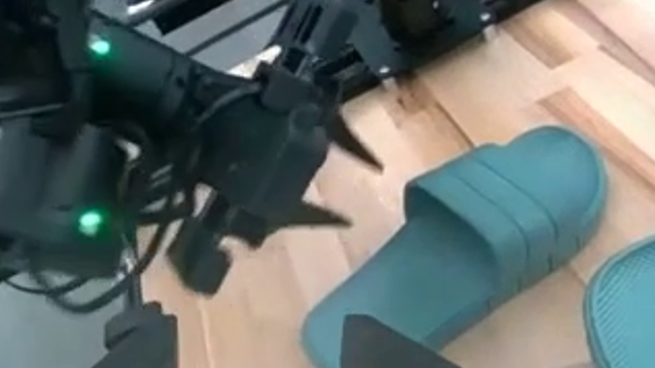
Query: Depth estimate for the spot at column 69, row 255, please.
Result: approximately 290 mm
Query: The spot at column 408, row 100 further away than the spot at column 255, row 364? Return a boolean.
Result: true
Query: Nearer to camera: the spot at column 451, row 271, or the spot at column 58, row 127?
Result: the spot at column 58, row 127
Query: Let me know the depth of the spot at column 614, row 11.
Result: approximately 675 mm
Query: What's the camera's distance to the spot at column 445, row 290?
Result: approximately 490 mm
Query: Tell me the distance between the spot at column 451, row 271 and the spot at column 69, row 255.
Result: approximately 289 mm
